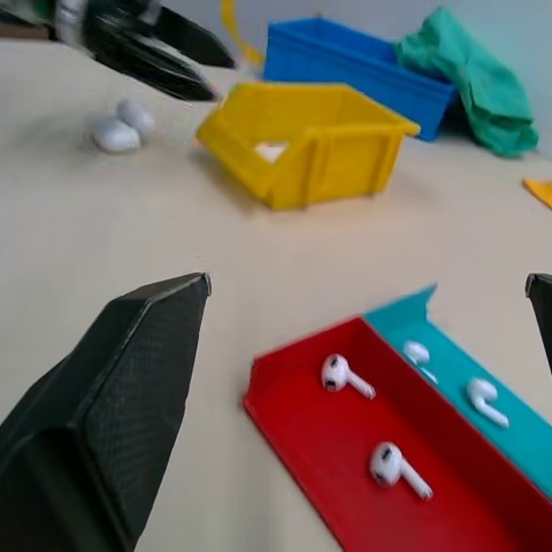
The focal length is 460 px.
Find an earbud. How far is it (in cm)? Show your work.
Position in the image: (388, 465)
Endpoints: (386, 486), (411, 465)
Span in pixels = √((411 − 386)² + (486 − 465)²) = 33 px
Actual span ≈ 1.6 cm
Depth = focal length × actual span / span in pixels = 460 × 1.6 / 33 = 22.3 cm
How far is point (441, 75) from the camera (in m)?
0.667
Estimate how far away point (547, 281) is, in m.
0.093
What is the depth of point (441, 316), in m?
0.334
